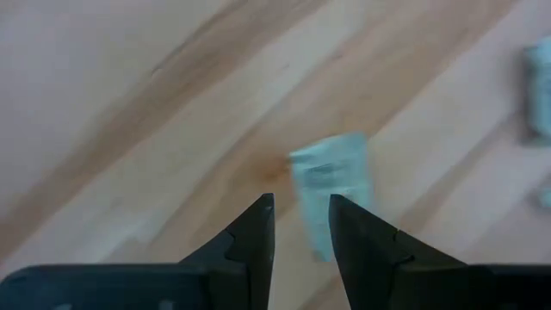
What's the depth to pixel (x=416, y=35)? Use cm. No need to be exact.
About 13 centimeters from the camera.
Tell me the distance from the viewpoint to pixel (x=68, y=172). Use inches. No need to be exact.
Estimated at 4 inches.
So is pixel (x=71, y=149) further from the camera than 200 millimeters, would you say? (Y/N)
N
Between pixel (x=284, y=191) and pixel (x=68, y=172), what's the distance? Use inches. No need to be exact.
I'd say 4 inches.
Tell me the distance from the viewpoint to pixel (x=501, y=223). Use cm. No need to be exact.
I'd estimate 16 centimeters.
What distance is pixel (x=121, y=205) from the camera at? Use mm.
Maybe 120 millimeters.
